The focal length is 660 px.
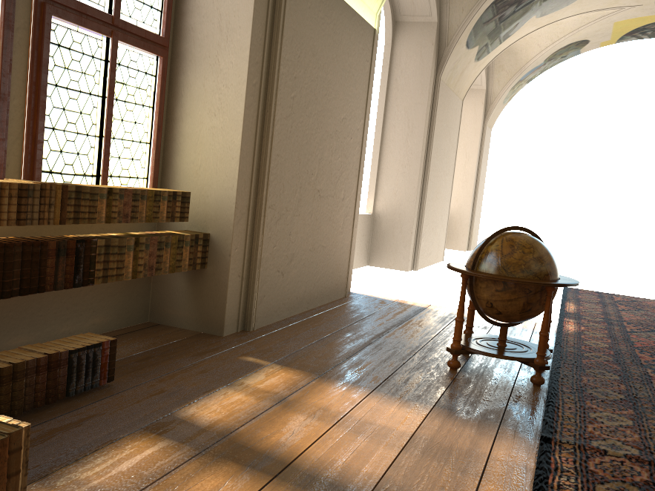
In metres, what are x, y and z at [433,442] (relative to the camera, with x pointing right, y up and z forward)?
(0.72, -1.33, 4.41)

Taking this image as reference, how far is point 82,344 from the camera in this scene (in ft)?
15.1

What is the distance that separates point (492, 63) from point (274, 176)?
15356 millimetres

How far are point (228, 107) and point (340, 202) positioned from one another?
9.80ft

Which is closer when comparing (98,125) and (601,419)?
(601,419)

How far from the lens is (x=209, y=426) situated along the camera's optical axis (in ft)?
14.1

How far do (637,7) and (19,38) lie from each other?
1738 centimetres

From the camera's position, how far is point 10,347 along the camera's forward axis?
5.30m

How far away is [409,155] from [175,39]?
7908 mm

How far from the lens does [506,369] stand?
6.56 meters

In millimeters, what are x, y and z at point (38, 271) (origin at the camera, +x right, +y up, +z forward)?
(-2019, -179, 4635)

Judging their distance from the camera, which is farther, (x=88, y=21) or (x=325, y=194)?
(x=325, y=194)

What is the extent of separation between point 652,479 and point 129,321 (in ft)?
16.0

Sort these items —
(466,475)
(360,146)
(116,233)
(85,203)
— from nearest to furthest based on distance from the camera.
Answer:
(466,475), (85,203), (116,233), (360,146)

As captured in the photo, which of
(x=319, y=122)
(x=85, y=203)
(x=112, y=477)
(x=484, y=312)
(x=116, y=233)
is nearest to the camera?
(x=112, y=477)

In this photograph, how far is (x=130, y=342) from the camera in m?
6.13

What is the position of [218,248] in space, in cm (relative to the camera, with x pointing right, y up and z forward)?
(-110, -3, 668)

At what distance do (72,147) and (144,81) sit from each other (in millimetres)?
1158

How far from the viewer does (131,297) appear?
22.0 ft

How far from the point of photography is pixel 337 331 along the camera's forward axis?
24.6 feet

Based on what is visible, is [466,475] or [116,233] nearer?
[466,475]

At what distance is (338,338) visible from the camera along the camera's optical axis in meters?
7.16

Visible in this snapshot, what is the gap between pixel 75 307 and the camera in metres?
5.95
